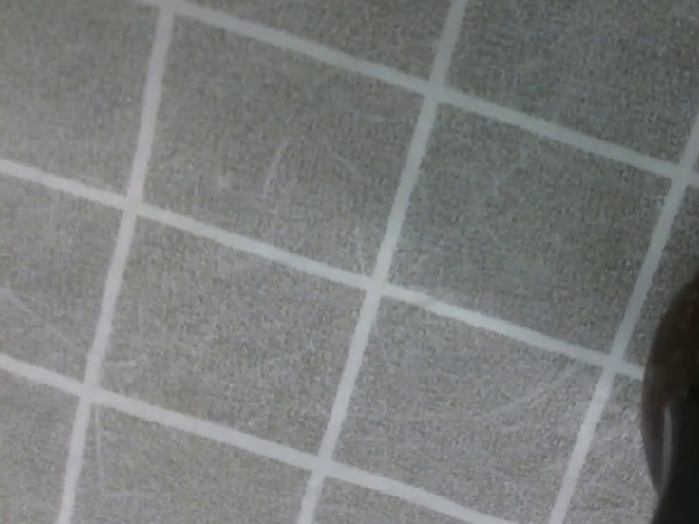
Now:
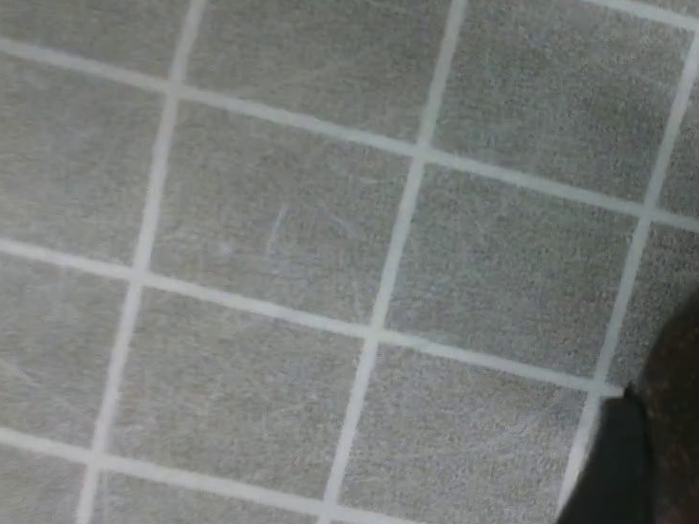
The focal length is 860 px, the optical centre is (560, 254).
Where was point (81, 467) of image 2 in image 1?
[74, 399]
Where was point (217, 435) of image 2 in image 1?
[210, 377]
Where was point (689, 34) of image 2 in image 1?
out of view
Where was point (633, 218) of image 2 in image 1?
[667, 181]
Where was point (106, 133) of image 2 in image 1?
[99, 49]
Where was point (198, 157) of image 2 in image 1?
[194, 81]
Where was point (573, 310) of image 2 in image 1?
[592, 276]
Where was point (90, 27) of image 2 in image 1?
out of view
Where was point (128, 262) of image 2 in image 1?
[122, 189]
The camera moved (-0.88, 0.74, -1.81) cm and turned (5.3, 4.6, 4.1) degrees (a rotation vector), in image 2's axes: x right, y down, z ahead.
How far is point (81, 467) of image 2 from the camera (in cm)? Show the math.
Match in image 1: (74, 399)
Lens distortion: small
Without the rotation = (74, 399) rotated by (-5.3, -4.6, -4.1) degrees = (-19, 532)
Shift in x = -19 - 81 = -100 px
Pixels from centre = -19 - 560 = -579 px
Depth = (focal length * move right - pixels from centre * move ahead) / shift = (860 * (-0.88) - (-579) * (-1.81)) / (-100) = (-756.8 - 1047.99) / (-100) = -1804.79 / (-100) = 18.0 cm
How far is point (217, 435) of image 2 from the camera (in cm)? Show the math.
Match in image 1: (210, 377)
Lens distortion: small
Without the rotation = (210, 377) rotated by (-5.3, -4.6, -4.1) degrees = (132, 495)
Shift in x = 132 - 217 = -85 px
Pixels from centre = 132 - 560 = -428 px
Depth = (focal length * move right - pixels from centre * move ahead) / shift = (860 * (-0.88) - (-428) * (-1.81)) / (-85) = (-756.8 - 774.68) / (-85) = -1531.48 / (-85) = 18.0 cm
